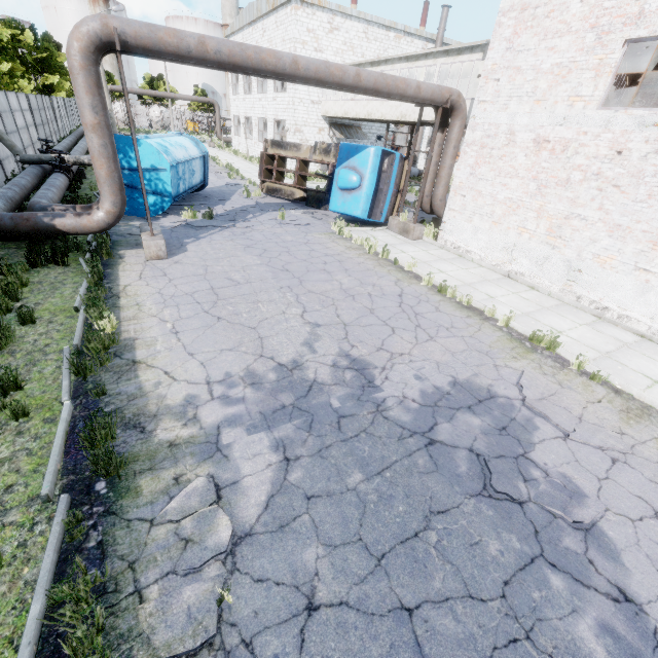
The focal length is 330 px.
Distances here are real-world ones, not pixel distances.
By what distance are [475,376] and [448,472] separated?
7.97 ft

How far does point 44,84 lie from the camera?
113 feet

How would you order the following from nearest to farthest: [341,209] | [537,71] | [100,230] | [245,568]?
1. [245,568]
2. [100,230]
3. [537,71]
4. [341,209]

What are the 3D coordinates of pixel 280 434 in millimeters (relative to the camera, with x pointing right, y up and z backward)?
(-695, -1500, -4684)

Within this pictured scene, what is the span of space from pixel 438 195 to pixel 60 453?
14.4 metres

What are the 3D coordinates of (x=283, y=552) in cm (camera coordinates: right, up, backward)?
(-47, -231, -340)

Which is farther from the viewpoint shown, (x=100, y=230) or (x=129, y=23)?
(x=100, y=230)

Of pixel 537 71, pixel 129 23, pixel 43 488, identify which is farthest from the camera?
pixel 537 71

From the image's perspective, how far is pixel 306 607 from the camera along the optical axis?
3039mm

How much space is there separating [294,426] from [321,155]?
51.3ft

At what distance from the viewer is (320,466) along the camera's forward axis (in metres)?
4.31

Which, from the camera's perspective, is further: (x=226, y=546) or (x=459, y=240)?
(x=459, y=240)

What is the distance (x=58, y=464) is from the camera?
392cm

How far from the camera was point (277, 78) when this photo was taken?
32.0 ft

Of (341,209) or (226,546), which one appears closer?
(226,546)

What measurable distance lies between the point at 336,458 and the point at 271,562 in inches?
57.1

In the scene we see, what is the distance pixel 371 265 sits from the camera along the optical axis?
430 inches

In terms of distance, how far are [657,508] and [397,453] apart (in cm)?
336

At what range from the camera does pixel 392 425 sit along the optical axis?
5.04 m

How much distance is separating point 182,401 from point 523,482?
4977 millimetres

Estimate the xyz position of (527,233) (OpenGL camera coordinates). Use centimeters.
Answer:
(638, 305, -1055)

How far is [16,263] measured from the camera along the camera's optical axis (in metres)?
8.53

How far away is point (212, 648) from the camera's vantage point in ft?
9.01
